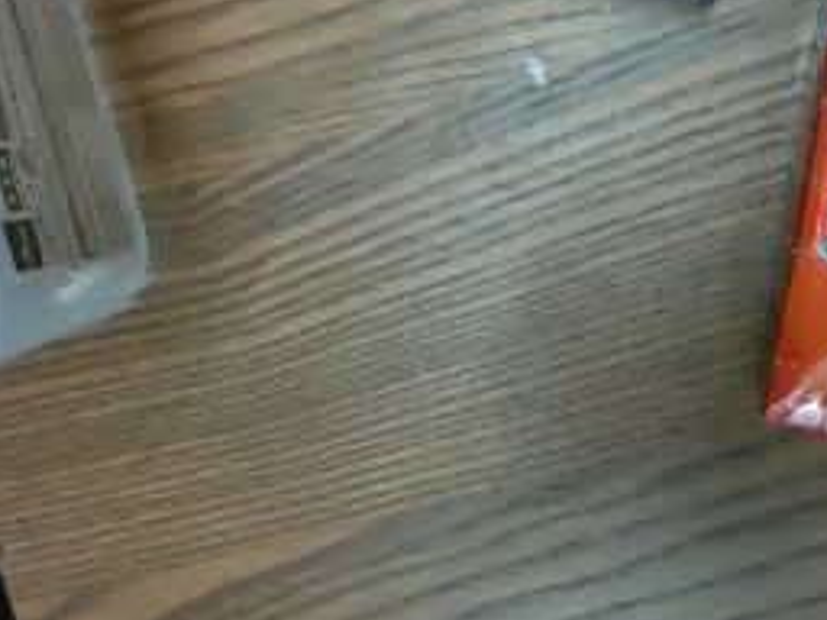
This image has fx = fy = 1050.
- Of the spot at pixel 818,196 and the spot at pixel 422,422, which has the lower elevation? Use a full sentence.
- Of the spot at pixel 818,196 and the spot at pixel 422,422, the spot at pixel 422,422 is lower.
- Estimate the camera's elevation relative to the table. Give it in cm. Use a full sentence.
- The lens's height over the table is 23.6 centimetres.
